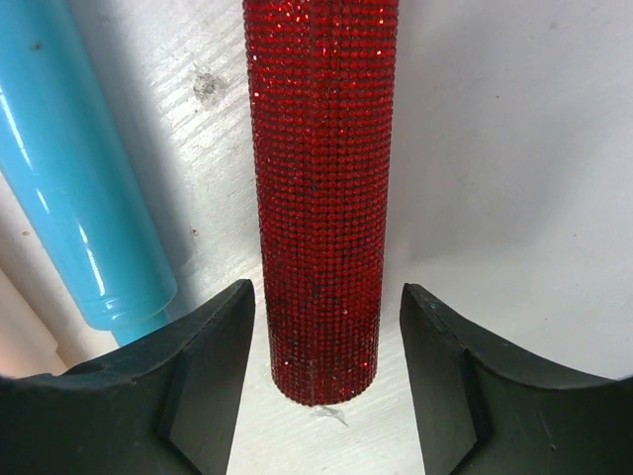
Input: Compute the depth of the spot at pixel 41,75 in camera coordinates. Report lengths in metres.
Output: It's about 0.112 m away.
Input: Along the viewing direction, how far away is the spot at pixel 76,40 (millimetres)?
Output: Looks like 118 mm.
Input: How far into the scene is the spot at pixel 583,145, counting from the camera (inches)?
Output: Looks like 5.5 in.
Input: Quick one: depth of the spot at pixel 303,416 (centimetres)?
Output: About 19.9 cm from the camera.
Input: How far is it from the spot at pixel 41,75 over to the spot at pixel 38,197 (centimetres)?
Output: I'd say 3.4 cm.
